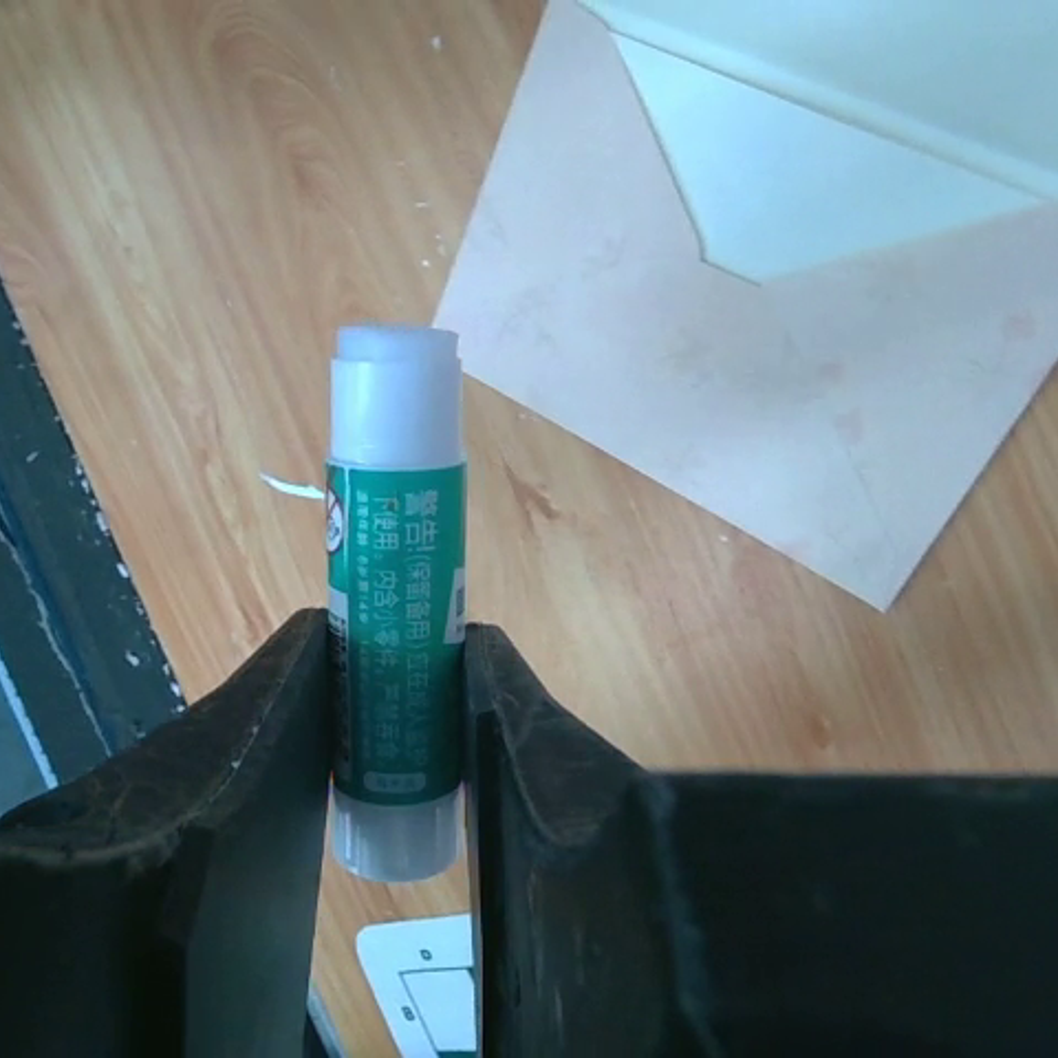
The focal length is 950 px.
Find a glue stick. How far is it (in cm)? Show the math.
Pixel: (395, 375)
Endpoints: (395, 327), (395, 880)
Span in pixels = 880 - 327 = 553 px
Real span: about 7.7 cm
Depth = focal length * real span / span in pixels = 950 * 7.7 / 553 = 13.2 cm
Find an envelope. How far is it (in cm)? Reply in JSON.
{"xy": [825, 192], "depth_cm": 24.2}
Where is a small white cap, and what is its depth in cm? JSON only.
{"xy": [395, 843], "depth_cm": 13.3}
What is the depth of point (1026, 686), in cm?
24.6
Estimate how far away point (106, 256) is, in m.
0.385
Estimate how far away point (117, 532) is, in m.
0.422
